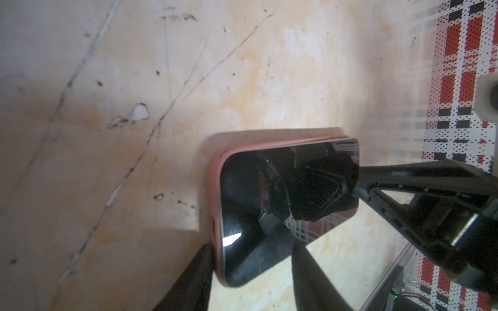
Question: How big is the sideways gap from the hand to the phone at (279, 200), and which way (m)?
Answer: 0.018 to the right

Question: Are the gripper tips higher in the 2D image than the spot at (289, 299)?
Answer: yes

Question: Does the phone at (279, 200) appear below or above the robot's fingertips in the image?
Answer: above

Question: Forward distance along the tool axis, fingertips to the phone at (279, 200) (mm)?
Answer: 24

